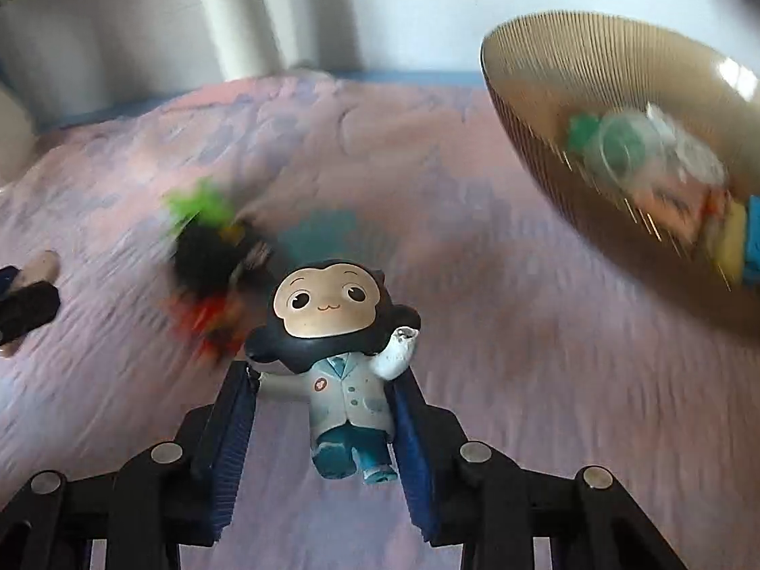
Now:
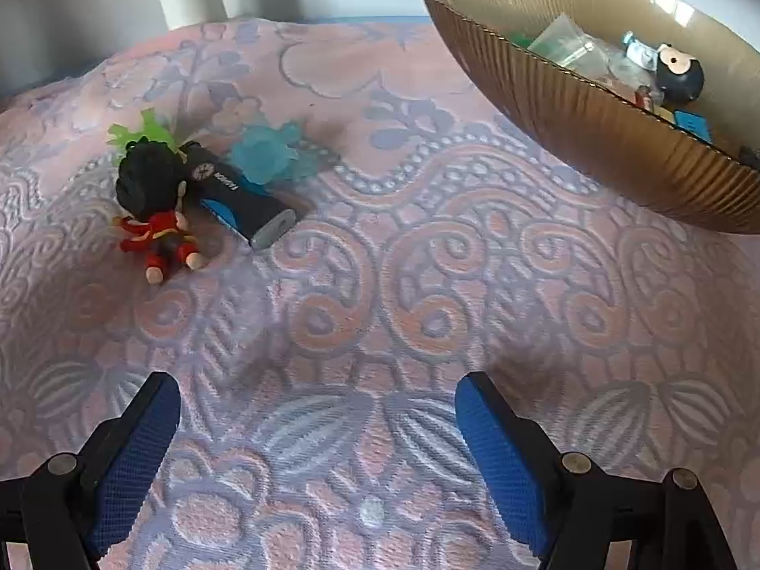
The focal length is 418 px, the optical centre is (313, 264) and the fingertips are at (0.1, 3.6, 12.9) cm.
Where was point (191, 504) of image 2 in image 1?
out of view
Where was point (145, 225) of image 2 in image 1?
[199, 308]
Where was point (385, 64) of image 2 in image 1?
[443, 137]
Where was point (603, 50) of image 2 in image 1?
[663, 129]
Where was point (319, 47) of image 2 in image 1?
[377, 113]
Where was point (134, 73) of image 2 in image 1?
[189, 128]
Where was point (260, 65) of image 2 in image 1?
[317, 132]
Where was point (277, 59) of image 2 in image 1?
[335, 126]
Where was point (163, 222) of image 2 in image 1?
[216, 308]
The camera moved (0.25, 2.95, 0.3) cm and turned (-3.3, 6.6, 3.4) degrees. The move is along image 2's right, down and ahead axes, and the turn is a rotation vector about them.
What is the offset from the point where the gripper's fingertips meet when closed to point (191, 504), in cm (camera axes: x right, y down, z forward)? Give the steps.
In image 1: out of view, so can't triangulate
Depth ~ 10.6 cm
Right of the camera ~ -3.6 cm
Down from the camera ~ 7.2 cm
From the fingertips = (right, down, depth) - fingertips = (-3.6, 7.2, 10.6) - (0.1, 3.6, 12.9) = (-3.7, 3.6, -2.3) cm
Between the fingers? no
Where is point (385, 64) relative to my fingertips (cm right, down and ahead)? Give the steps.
In image 1: (443, 137)
Lens distortion: too large to triangulate
Depth ~ 23.8 cm
Right of the camera ~ 4.5 cm
Down from the camera ~ -12.5 cm
From the fingertips = (right, down, depth) - fingertips = (4.5, -12.5, 23.8) - (0.1, 3.6, 12.9) = (4.4, -16.1, 10.9) cm
Between the fingers? no
